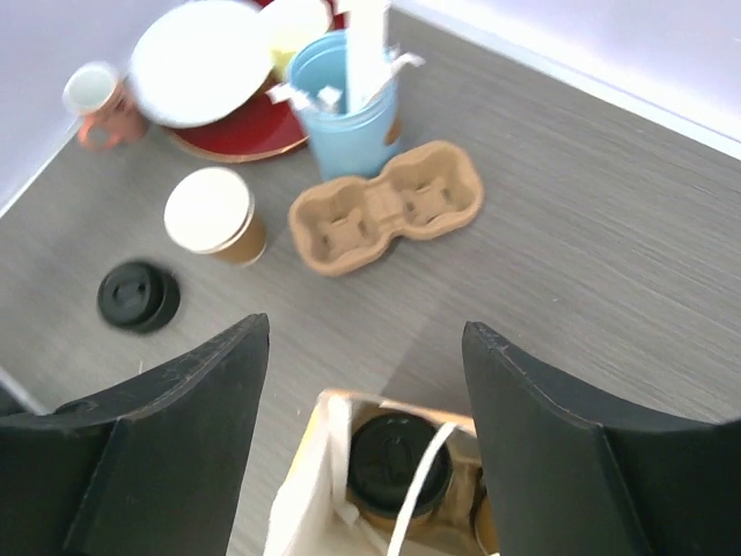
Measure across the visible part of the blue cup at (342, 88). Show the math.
Physical size ≈ 15.4 cm
Edges: (322, 37), (377, 174)
Size in pixels = √((377 - 322)² + (174 - 37)²) = 148 px
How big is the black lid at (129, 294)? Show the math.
Physical size ≈ 9.1 cm
Edges: (100, 288), (179, 305)
Size in pixels = √((179 - 100)² + (305 - 288)²) = 81 px
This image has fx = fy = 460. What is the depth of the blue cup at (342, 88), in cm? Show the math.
Distance from the camera = focal length · physical size / size in pixels = 460 · 15.4 / 148 = 47.9 cm
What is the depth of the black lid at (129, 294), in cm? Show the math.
Distance from the camera = focal length · physical size / size in pixels = 460 · 9.1 / 81 = 51.7 cm
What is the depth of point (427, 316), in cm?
51.8
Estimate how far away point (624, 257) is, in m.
0.512
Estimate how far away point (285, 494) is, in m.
0.232
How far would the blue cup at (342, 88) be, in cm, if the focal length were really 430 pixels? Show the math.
Distance from the camera = focal length · physical size / size in pixels = 430 · 15.4 / 148 = 44.7 cm
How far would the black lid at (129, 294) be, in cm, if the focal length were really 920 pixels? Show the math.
Distance from the camera = focal length · physical size / size in pixels = 920 · 9.1 / 81 = 103.4 cm
